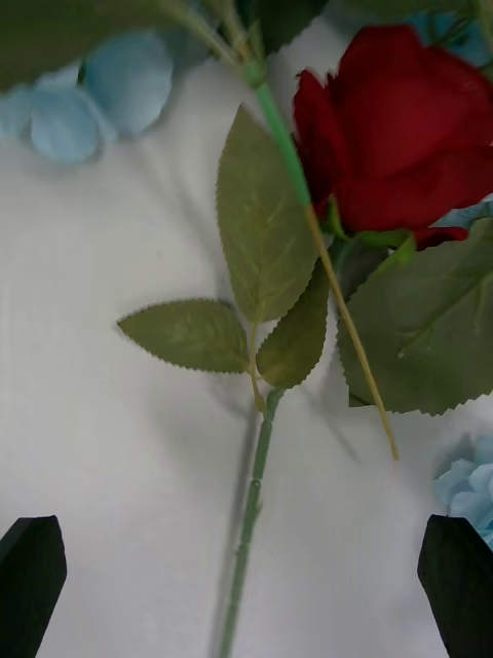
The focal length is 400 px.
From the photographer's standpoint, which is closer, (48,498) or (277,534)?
(48,498)

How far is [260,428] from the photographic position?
0.199 meters

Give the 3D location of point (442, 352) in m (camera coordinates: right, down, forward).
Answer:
(0.093, 0.011, 0.188)

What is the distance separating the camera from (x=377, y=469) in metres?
0.224

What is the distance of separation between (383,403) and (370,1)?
0.182 m

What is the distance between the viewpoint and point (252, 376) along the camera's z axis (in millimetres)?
190

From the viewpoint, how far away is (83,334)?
16.9 cm

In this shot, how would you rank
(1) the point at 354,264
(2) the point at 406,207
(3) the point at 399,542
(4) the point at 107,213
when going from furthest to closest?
1. (3) the point at 399,542
2. (1) the point at 354,264
3. (4) the point at 107,213
4. (2) the point at 406,207

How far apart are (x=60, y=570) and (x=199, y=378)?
95mm

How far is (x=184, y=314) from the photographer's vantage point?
0.177 m

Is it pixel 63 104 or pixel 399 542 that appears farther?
pixel 399 542

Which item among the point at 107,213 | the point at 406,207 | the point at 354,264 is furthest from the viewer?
the point at 354,264

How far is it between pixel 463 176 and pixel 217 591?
21.9 centimetres

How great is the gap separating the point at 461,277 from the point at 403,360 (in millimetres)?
46

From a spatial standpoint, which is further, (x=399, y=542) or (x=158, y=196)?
(x=399, y=542)

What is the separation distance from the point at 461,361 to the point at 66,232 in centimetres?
18.3

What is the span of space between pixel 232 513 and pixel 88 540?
68mm

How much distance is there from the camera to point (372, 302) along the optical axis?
187mm

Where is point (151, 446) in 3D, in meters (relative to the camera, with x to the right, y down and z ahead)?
(-0.043, 0.054, 0.185)

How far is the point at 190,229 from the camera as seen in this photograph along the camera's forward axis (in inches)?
6.89

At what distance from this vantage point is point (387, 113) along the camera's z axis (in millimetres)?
123

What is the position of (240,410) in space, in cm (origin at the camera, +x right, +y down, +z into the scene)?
(-0.2, 3.9, 19.5)

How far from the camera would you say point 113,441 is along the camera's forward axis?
179 mm
